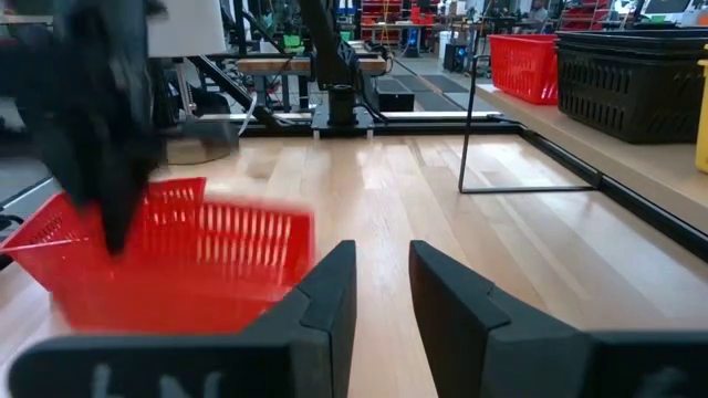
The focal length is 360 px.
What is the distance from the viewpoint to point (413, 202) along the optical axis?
49.2 centimetres

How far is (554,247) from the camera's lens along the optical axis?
402mm

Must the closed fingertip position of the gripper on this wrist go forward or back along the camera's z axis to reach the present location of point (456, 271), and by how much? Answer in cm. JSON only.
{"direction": "back", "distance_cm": 2.7}

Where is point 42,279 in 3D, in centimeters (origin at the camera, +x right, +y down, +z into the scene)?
(-26.7, 6.8, 30.5)

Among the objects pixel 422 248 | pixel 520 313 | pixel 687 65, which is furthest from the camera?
pixel 687 65

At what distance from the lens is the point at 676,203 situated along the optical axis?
190 mm

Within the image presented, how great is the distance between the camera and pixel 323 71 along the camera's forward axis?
0.68m

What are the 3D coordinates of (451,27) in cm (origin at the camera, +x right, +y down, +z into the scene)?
(122.8, -214.6, 442.3)

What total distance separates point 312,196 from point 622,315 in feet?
1.21

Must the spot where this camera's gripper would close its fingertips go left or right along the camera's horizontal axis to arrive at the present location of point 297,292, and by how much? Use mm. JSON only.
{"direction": "left", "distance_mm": 22}

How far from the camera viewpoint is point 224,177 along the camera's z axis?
56.3 centimetres

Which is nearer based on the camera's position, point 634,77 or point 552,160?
point 634,77

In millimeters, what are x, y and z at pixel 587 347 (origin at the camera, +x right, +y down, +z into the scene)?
(25, 16, 37)

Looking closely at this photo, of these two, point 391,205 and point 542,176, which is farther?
point 542,176

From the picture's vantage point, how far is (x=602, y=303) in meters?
0.32

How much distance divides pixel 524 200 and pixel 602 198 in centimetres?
11.8

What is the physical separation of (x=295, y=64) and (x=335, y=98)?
1.33 m

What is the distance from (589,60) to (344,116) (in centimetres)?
52.4

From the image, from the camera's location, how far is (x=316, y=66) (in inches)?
26.74

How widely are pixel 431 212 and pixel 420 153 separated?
222 millimetres

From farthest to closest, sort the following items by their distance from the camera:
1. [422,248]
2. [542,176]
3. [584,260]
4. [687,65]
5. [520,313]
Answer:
[542,176] → [584,260] → [687,65] → [422,248] → [520,313]

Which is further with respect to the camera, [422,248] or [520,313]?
[422,248]

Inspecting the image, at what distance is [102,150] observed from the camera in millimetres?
240

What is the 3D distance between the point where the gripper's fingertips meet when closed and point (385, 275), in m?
0.26

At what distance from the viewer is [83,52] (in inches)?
8.97

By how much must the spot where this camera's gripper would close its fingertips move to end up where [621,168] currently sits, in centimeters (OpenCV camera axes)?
(16.0, -3.8, 11.6)

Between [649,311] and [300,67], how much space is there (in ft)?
6.21
